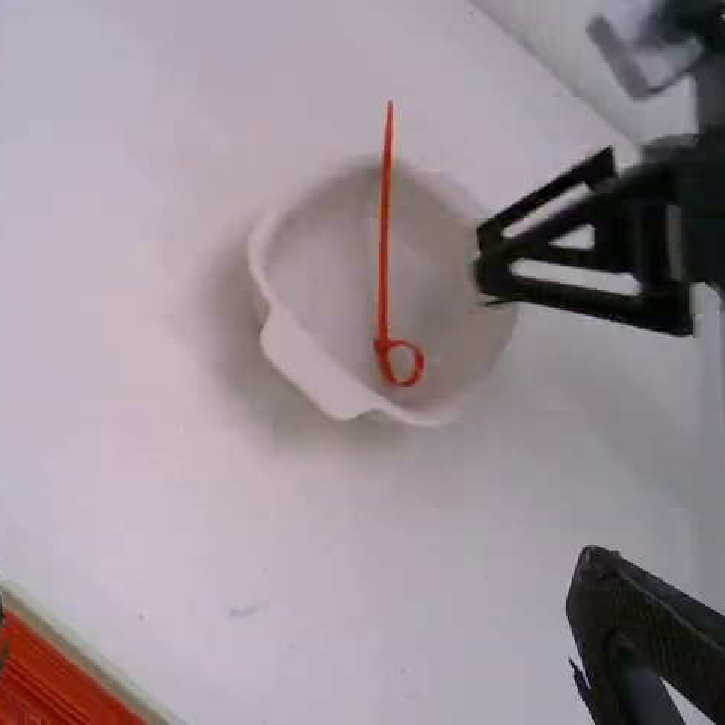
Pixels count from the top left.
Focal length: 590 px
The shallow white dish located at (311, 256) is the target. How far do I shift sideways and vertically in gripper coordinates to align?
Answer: right by 17 millimeters, down by 26 millimeters
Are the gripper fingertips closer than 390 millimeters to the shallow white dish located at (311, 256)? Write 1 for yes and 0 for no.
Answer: 1
